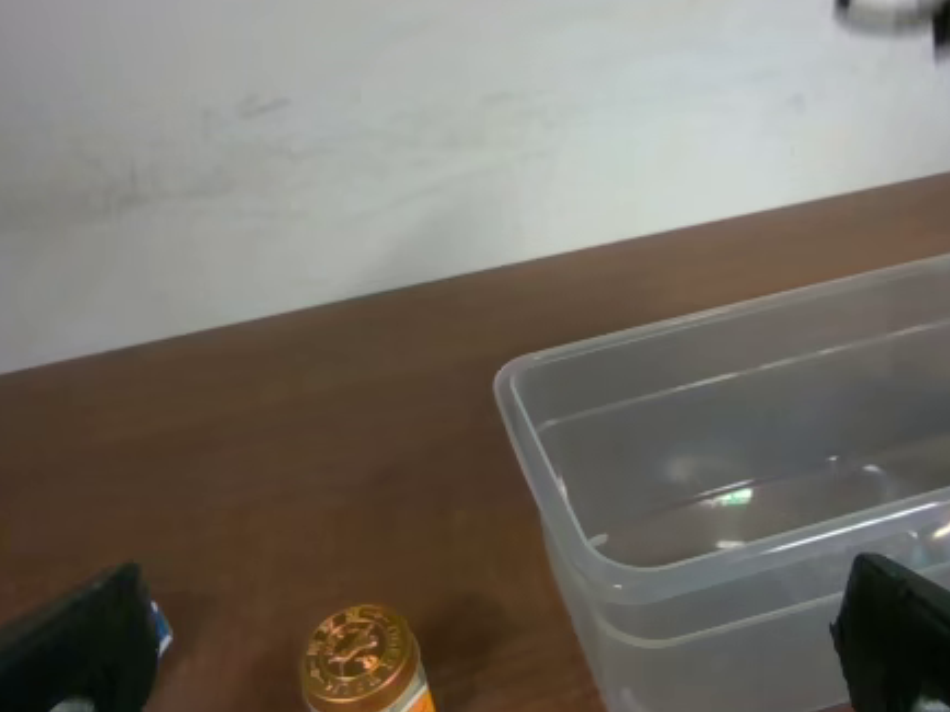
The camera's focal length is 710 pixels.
Question: Tell me the distance from the viewpoint to the jar at [366, 695]. [cm] Reply in plain English.
Answer: The z-distance from the camera to the jar at [366, 695] is 22.7 centimeters.

Question: How far are the gripper fingertips from the container at [747, 439] (cm)? Reply in plain English.
Answer: Measured at the fingertips, my distance to the container at [747, 439] is 27.1 centimeters.

Question: What vertical offset, in the gripper frame, lies between the jar at [366, 695] and the gripper's approach axis (cm)? Reply in plain English.
Answer: In the end effector frame, the vertical misalignment between the approach axis and the jar at [366, 695] is 12.8 centimeters down.

Question: Work out how far left or right the jar at [366, 695] is from the claw. [cm] Reply in plain English.
Answer: For the fingers to line up with the jar at [366, 695], the hand should shift 4.3 centimeters to the left.

